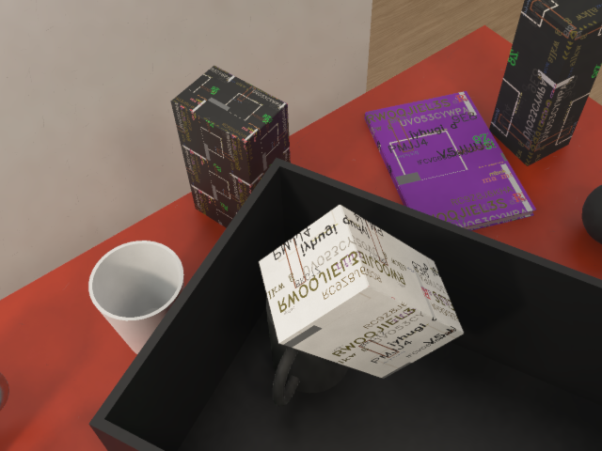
Q1. What's the depth of the book at (448, 163) in this frame?
A1. 810 millimeters

Q2. The spot at (358, 48) to the book at (448, 163), how far?
A2. 488 millimeters

Q3. Camera-to-spot at (358, 48) range?
A3. 1232 millimeters

Q4. How much distance lies between the spot at (580, 257) and the cup at (136, 288), point to point?
A4. 453 millimeters

